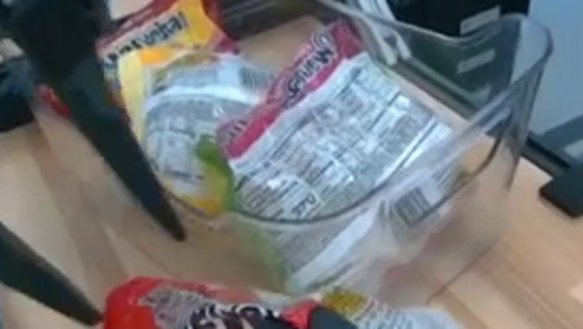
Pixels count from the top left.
0.62 m: is pixel column 113, row 49 farther than that from the camera?
Answer: No.
Going by depth from the camera, is pixel column 414, row 164 the nearer one relative to pixel column 312, row 90?
Answer: Yes.
What's the distance to pixel column 352, row 270 from the camera position?
Answer: ~0.294 m.
